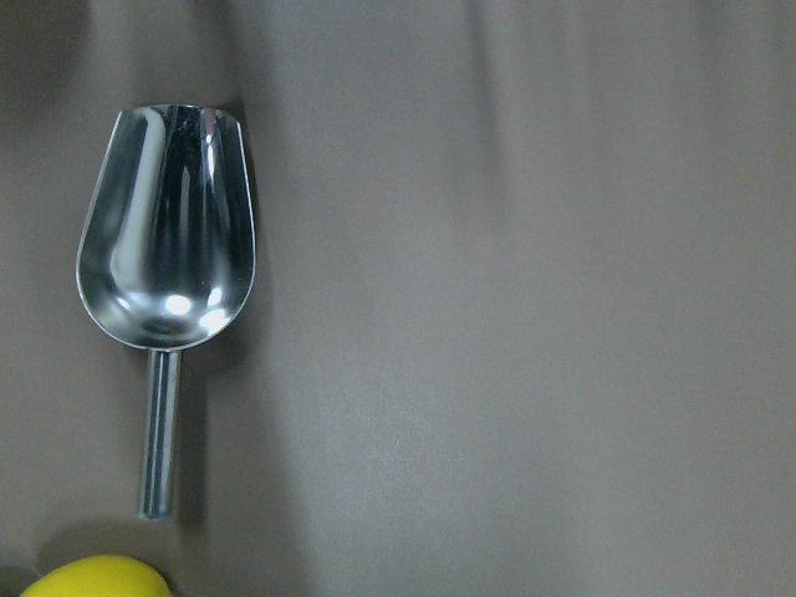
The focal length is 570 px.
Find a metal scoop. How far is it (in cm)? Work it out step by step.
Pixel: (166, 261)
Opposite edges: (77, 283), (225, 326)
Size in pixels = √((225 − 77)² + (326 − 283)²) = 154 px
Real size ≈ 8.3 cm
Distance = focal length × real size ÷ size in pixels = 570 × 8.3 ÷ 154 = 30.7 cm
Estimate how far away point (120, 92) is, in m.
0.35
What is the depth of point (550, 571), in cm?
40.0
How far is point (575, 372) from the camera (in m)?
0.39
